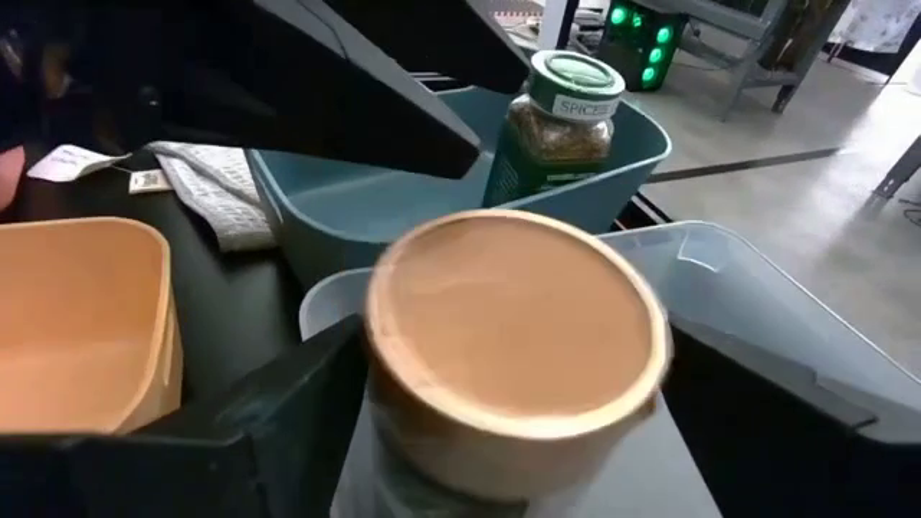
Aligning the TCP with the teal bin at [430, 194] requires a shift to the left.
The approach depth from the fingertips to the teal bin at [430, 194] is about 21.2 cm.
From the end effector fingertips to the orange-lidded jar at [514, 353] it is 2.2 cm.
